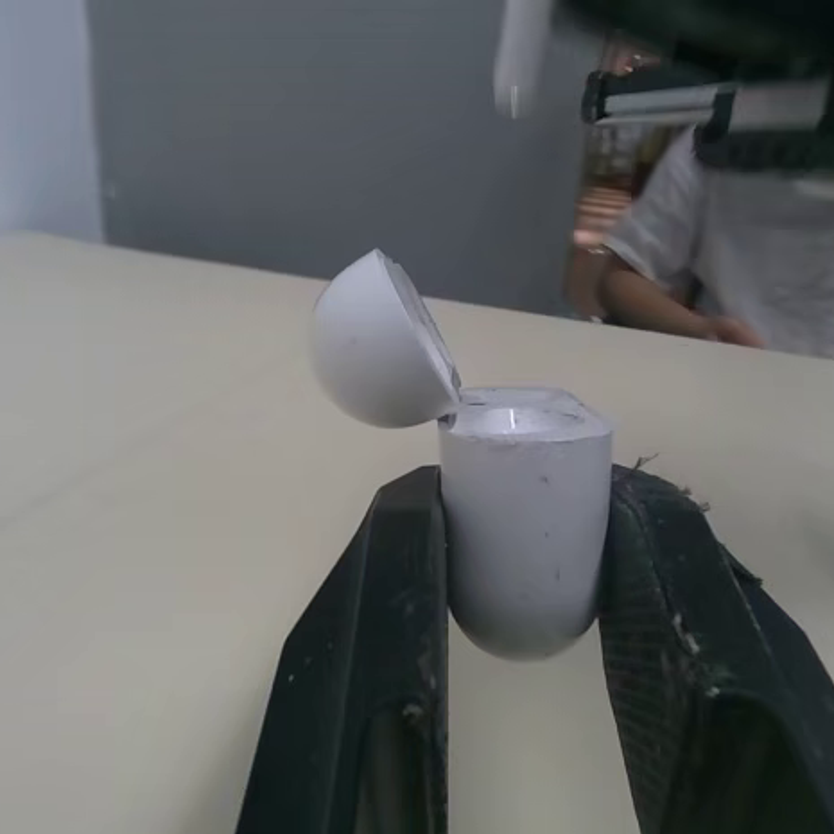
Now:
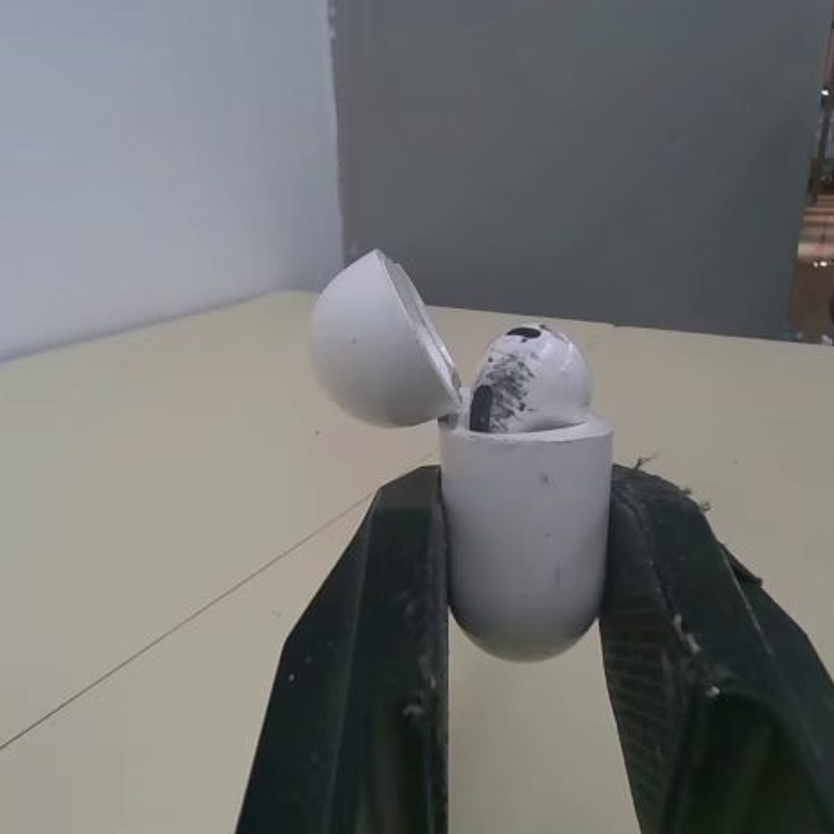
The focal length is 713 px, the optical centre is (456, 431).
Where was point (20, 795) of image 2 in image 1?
out of view
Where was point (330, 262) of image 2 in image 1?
[82, 207]
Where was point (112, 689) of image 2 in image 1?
out of view
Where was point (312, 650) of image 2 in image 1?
on the gripper
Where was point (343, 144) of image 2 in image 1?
[101, 74]
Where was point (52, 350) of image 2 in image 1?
out of view
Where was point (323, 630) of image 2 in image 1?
on the gripper
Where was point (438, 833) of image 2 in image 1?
on the gripper
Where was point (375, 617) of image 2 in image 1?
on the gripper
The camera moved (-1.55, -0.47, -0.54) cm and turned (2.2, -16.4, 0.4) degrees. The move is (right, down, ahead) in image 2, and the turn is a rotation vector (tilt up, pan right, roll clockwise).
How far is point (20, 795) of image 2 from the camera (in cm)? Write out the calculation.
In image 1: out of view, so can't triangulate
Estimated depth: about 18.9 cm
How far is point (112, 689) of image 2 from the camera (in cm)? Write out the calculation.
In image 1: out of view, so can't triangulate
Estimated depth: about 22.5 cm
